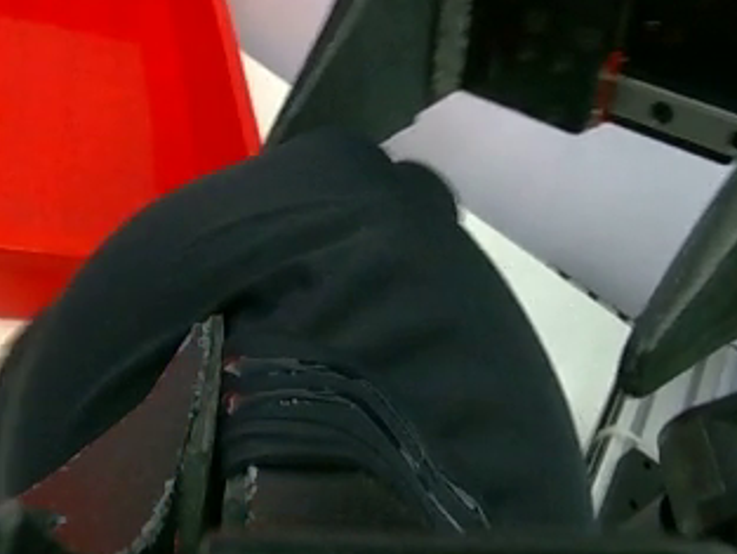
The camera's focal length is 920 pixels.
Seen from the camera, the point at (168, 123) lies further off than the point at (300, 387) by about 558 millimetres.
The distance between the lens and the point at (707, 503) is 477 millimetres.
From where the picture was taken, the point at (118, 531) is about 71 millimetres away.
